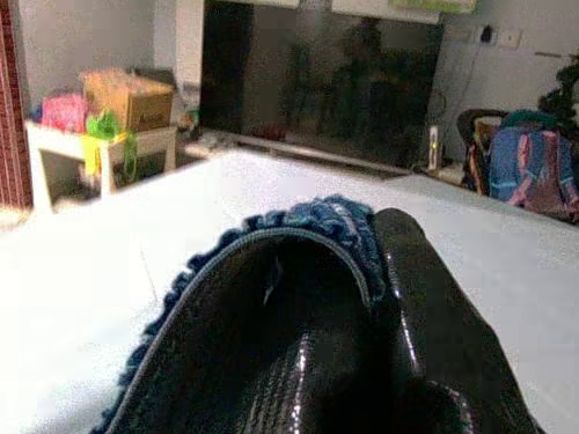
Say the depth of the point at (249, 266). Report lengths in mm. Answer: around 82 mm
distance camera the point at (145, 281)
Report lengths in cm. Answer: around 45.2 cm
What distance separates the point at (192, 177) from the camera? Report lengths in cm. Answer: around 74.2 cm
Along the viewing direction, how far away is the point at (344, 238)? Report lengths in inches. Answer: around 3.0 in
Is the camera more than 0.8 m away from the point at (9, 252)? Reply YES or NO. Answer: NO
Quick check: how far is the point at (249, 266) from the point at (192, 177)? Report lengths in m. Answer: around 0.679 m
